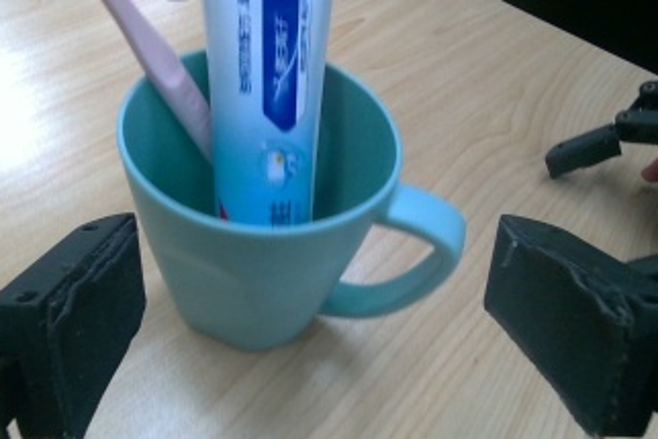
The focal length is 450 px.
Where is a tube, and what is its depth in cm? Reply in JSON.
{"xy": [268, 101], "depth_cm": 13.0}
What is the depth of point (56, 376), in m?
0.07
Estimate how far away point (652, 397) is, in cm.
6.8
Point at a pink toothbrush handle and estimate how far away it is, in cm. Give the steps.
Pixel: (162, 70)
Opposite edges: (152, 83), (180, 64)
Apparent span = √((180 − 152)² + (83 − 64)²) = 34 px
True span ≈ 1.1 cm
Depth = focal length × true span / apparent span = 450 × 1.1 / 34 = 14.6 cm
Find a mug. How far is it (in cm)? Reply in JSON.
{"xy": [264, 239], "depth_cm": 11.5}
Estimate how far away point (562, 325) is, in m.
0.08
